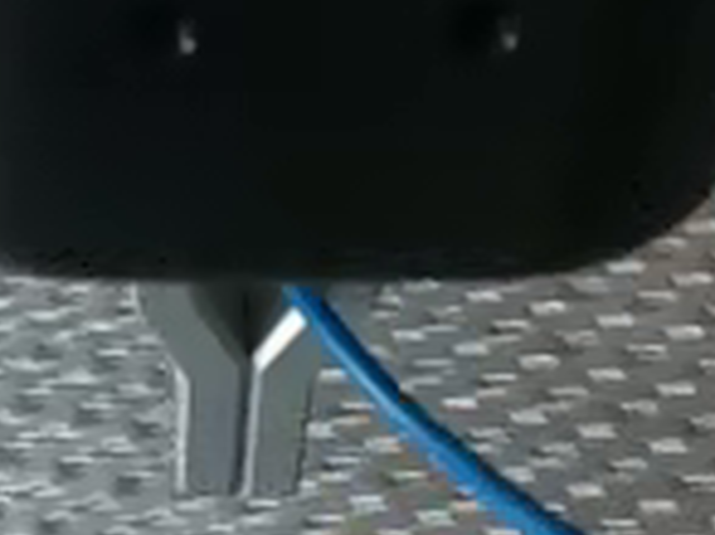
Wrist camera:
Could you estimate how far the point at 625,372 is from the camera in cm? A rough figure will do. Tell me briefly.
47 cm.
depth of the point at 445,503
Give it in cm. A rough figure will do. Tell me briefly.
About 44 cm from the camera.
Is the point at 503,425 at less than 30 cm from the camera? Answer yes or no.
No
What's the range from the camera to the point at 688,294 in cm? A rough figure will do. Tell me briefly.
It's roughly 48 cm from the lens.
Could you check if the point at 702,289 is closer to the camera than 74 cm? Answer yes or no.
Yes
